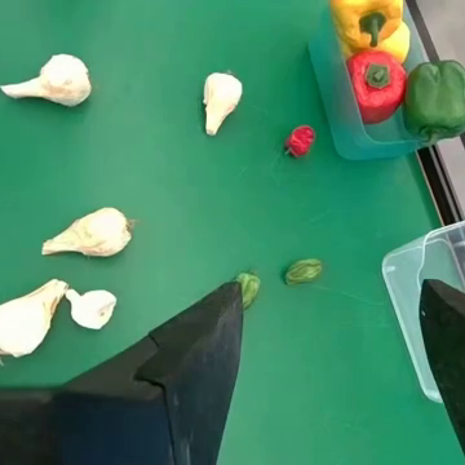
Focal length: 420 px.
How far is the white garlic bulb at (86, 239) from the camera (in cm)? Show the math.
True size: about 3.2 cm
Endpoints: (86, 216), (86, 255)
Size in pixels = 255 - 216 = 39 px
Depth = focal length * true size / size in pixels = 420 * 3.2 / 39 = 34.5 cm
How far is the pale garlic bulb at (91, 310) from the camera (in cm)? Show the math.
True size: about 3.0 cm
Endpoints: (91, 291), (91, 328)
Size in pixels = 328 - 291 = 37 px
Depth = focal length * true size / size in pixels = 420 * 3.0 / 37 = 34.1 cm
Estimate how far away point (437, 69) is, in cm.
45.5
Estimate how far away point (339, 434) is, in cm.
41.6
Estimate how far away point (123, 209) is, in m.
0.39
